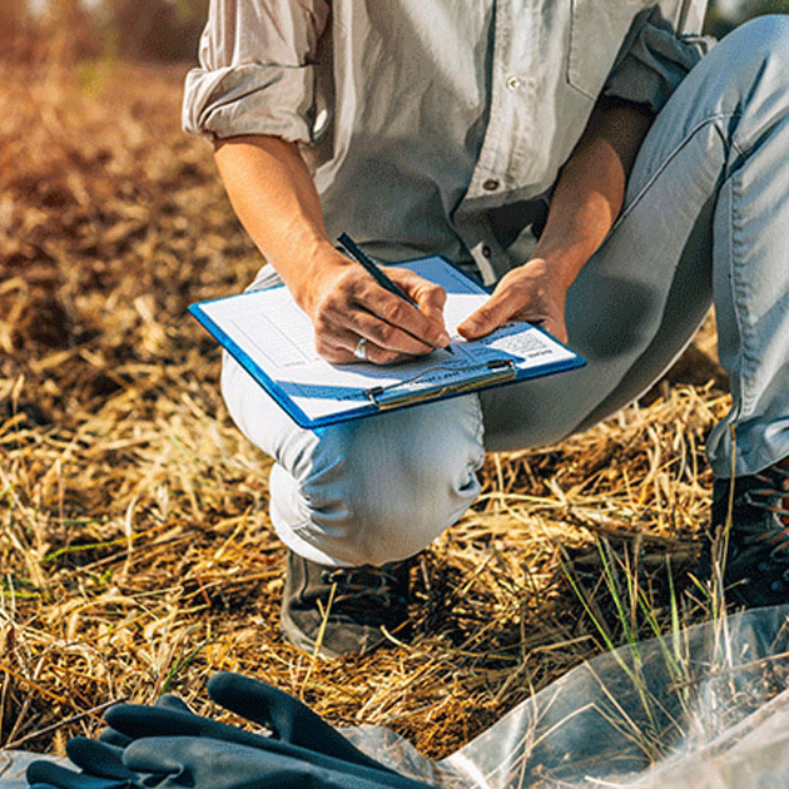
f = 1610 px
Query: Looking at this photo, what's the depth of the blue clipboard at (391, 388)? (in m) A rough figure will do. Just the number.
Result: 1.3
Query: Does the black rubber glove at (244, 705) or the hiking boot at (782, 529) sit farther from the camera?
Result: hiking boot
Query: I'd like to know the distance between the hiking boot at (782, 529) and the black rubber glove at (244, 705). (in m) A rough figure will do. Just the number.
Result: 0.5
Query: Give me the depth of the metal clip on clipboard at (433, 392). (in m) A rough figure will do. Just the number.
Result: 1.3
